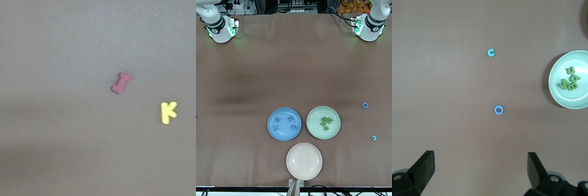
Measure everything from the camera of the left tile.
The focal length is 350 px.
camera to the yellow k-shaped letter located at (x=169, y=112) distance pls
No need to be exact. Use a full sentence.
Answer:
The scene depth at the yellow k-shaped letter located at (x=169, y=112) is 545 millimeters.
How far from the camera would you say the small dark red letter located at (x=121, y=83) is? No need to be exact. Use a full sentence.
Answer:
The small dark red letter located at (x=121, y=83) lies at roughly 532 millimeters from the camera.
Depth reading at the surface at (x=127, y=111)? No need to be exact. Use a full sentence.
Answer:
Along the camera's viewing axis, the surface at (x=127, y=111) is 543 millimeters out.
What distance is the surface at (x=176, y=37) from the camera at? No need to be exact. Use a full sentence.
Answer:
The distance from the camera to the surface at (x=176, y=37) is 536 millimeters.
Is the surface at (x=117, y=181) in excess of 420 millimeters from the lens? Return a boolean.
Answer:
true
